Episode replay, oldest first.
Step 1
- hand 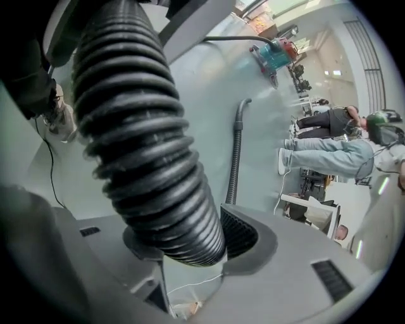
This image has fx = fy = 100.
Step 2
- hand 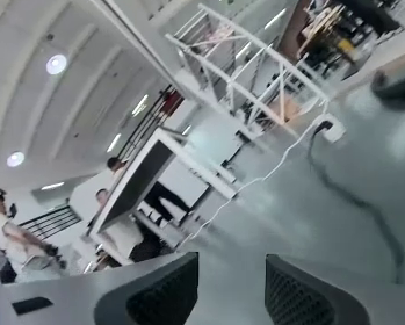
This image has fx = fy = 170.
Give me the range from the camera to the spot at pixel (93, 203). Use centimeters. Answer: 549.8
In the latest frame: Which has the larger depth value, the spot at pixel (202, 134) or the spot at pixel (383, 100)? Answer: spot at pixel (202, 134)
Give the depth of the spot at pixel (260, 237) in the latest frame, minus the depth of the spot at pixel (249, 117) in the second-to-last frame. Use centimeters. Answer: -11.7
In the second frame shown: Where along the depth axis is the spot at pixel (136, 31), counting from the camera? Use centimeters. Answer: 231.1
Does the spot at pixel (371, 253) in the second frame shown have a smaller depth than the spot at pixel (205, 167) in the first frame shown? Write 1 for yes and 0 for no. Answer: 1
